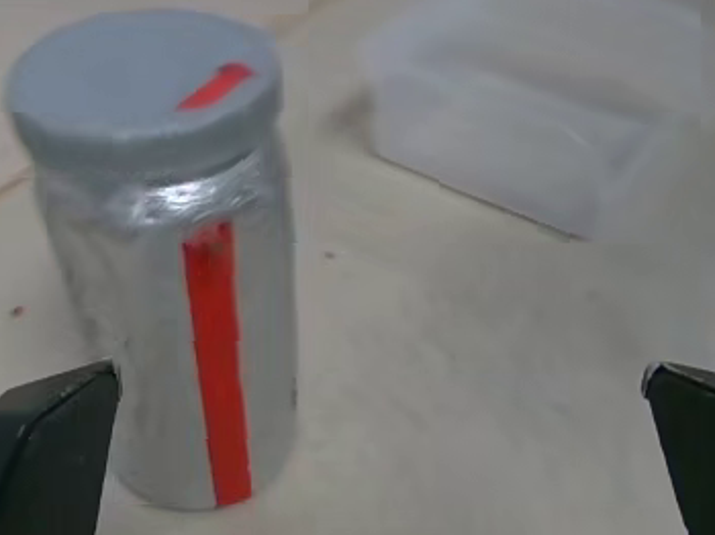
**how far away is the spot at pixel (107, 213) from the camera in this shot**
14 centimetres.

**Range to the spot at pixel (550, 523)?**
20 centimetres.

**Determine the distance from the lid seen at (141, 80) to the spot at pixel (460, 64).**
24 centimetres.

